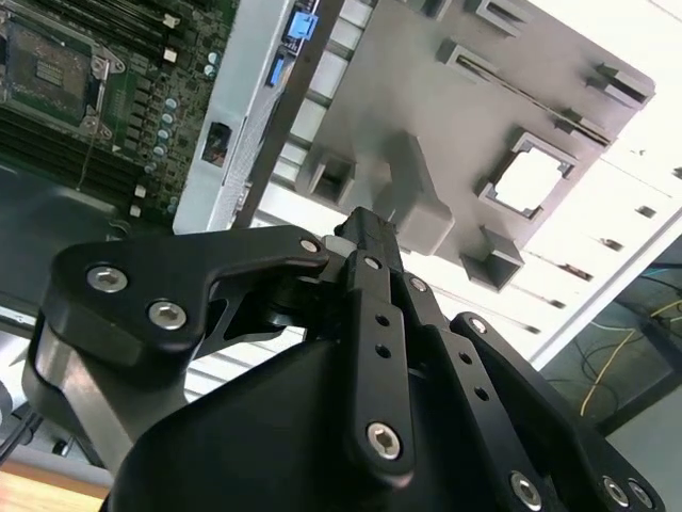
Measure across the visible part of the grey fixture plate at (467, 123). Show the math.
Physical span ≈ 21.4 cm
Opposite edges: (349, 66), (582, 175)
Span in pixels = sqrt((582 - 349)^2 + (175 - 66)^2) = 257 px
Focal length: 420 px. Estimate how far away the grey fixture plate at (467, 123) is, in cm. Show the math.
Distance = focal length * physical span / span in pixels = 420 * 21.4 / 257 = 35.0 cm
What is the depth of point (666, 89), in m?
0.324
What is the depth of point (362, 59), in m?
0.316
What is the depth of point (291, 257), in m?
0.104
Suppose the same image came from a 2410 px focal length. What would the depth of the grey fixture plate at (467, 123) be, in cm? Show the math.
Distance = focal length * physical span / span in pixels = 2410 * 21.4 / 257 = 200.7 cm
